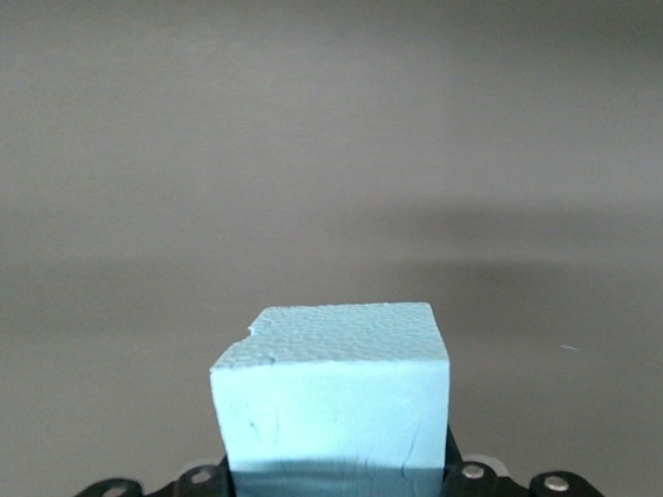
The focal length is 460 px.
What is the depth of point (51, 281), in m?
0.424
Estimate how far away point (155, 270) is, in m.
0.419
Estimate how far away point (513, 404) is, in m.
0.462
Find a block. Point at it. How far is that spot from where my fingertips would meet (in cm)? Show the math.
Where the fingertips would meet: pixel (350, 452), depth ≈ 16.4 cm
Block: pixel (332, 393), depth ≈ 10.9 cm
Forward = object depth - fingertip depth = 10.9 - 16.4 = -5.5 cm
Right of the fingertips ≈ -0.1 cm
Down from the fingertips ≈ -3.5 cm
Total distance = √(forward² + right² + down²) = √((-5.5)² + (-0.1)² + (-3.5)²) = 6.5 cm
